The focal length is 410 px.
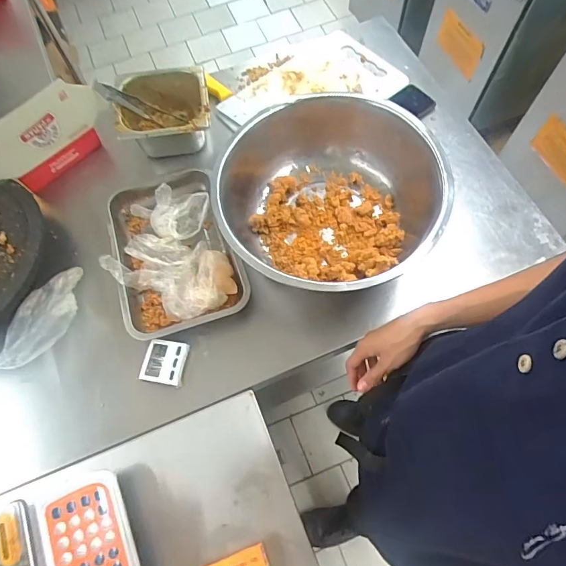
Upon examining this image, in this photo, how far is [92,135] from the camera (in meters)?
0.81

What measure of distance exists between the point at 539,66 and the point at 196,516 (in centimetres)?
183.2

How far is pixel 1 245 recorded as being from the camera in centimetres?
71.6

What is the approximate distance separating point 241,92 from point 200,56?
153.0cm

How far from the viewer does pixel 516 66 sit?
143.1cm

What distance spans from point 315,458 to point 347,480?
4.92 inches

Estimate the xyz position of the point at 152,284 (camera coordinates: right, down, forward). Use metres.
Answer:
(-0.225, 0.003, 0.700)

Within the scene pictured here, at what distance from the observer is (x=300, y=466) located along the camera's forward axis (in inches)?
52.59

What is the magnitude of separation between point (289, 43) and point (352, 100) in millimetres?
1644

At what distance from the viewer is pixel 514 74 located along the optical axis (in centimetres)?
147.8

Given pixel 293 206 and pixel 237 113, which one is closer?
pixel 293 206

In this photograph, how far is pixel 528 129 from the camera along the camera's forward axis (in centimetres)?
135.5

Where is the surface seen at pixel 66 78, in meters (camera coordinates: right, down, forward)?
(-0.890, -0.842, 1.686)

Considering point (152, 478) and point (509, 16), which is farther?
point (509, 16)

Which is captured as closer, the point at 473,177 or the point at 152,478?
the point at 152,478

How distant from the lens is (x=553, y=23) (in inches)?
51.77

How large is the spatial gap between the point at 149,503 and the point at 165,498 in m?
0.02

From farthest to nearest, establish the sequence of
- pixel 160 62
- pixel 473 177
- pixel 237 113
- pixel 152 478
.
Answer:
1. pixel 160 62
2. pixel 237 113
3. pixel 473 177
4. pixel 152 478

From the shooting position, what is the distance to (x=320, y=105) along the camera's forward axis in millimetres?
719

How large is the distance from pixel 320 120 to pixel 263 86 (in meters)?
0.25

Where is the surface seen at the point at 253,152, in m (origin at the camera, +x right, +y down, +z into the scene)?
(-0.056, -0.246, 0.772)

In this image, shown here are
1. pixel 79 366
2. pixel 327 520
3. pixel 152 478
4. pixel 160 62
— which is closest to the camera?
pixel 152 478

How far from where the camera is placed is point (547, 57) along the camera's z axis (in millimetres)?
1483
